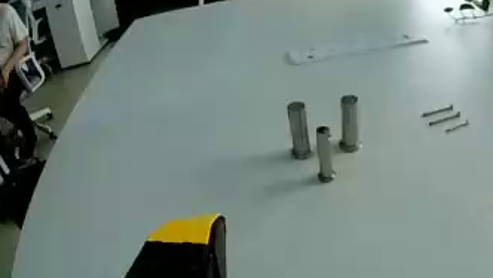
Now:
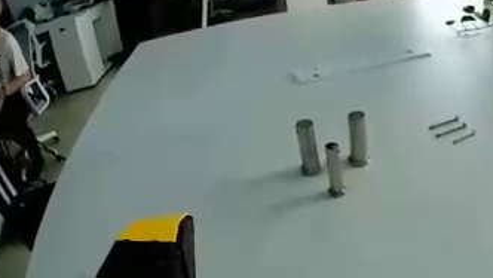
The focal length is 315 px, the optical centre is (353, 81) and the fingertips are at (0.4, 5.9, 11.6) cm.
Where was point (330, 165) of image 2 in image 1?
[320, 149]
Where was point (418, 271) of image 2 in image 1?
[406, 260]
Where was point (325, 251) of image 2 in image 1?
[315, 236]
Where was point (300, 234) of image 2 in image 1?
[290, 218]
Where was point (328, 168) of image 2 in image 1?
[319, 152]
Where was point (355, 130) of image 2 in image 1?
[347, 114]
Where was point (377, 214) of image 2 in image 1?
[367, 201]
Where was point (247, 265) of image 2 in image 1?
[238, 248]
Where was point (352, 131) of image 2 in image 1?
[344, 115]
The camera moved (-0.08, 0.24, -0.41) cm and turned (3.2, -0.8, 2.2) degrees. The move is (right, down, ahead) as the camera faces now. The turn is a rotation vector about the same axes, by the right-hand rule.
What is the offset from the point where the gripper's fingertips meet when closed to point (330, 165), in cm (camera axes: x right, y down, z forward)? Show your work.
Same point in image 1: (320, 149)
Lens distortion: small
Corrected for the turn = (320, 149) rotated by (-3.2, 0.8, -2.2) degrees = (327, 169)
Parallax in y = 169 - 165 = 4 px, too small to triangulate
Depth ≈ 30.8 cm
Right of the camera ≈ -2.3 cm
Down from the camera ≈ 8.4 cm
From the fingertips = (right, down, depth) - fingertips = (-2.3, 8.4, 30.8) - (0.4, 5.9, 11.6) = (-2.7, 2.5, 19.2) cm
Between the fingers? no
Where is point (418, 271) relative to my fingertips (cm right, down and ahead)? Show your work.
Same point in image 1: (406, 260)
Lens distortion: too large to triangulate
Depth ≈ 22.7 cm
Right of the camera ≈ 5.5 cm
Down from the camera ≈ 16.0 cm
From the fingertips = (right, down, depth) - fingertips = (5.5, 16.0, 22.7) - (0.4, 5.9, 11.6) = (5.1, 10.1, 11.1) cm
Between the fingers? no
